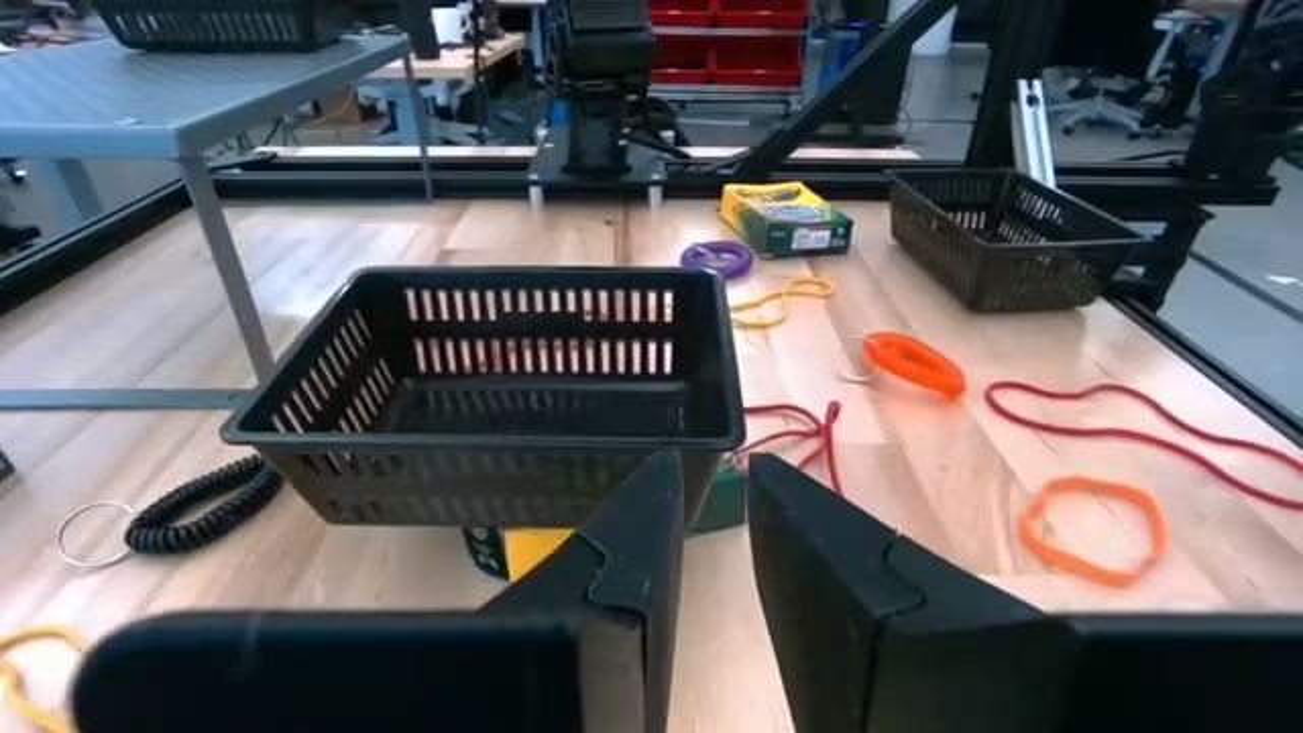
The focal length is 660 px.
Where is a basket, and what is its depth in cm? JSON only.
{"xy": [477, 389], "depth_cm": 29.5}
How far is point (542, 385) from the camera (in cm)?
29.6
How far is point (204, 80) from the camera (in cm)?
35.0
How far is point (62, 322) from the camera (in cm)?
40.4
